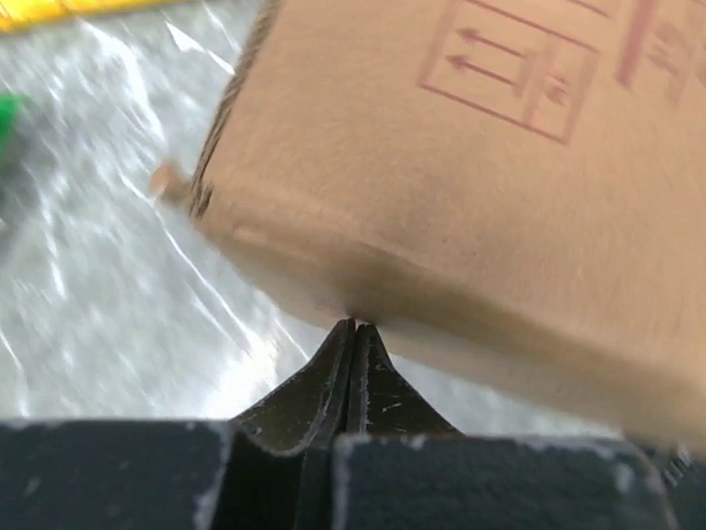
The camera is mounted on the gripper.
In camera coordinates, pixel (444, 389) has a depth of 35.0 cm.
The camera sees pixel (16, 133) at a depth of 36.8 cm.
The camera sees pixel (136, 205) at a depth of 36.3 cm.
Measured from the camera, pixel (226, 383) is 34.6 cm away.
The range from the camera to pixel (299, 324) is 35.3 cm.
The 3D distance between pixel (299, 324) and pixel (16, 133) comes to 23.4 cm.
